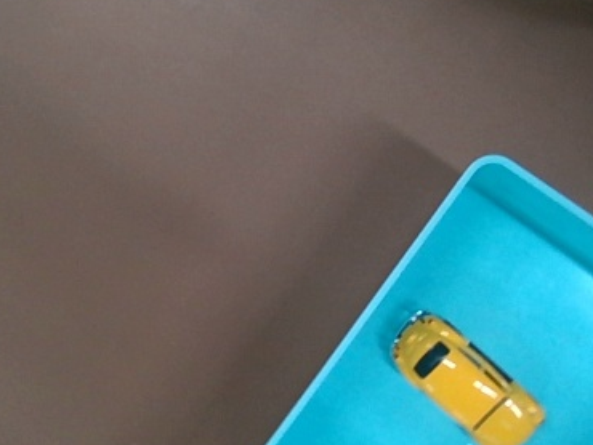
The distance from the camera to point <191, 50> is 43.5 cm.
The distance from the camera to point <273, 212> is 43.4 cm.
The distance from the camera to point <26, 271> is 45.9 cm.
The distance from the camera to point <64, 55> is 44.7 cm.
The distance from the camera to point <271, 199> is 43.3 cm.
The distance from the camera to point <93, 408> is 45.8 cm.
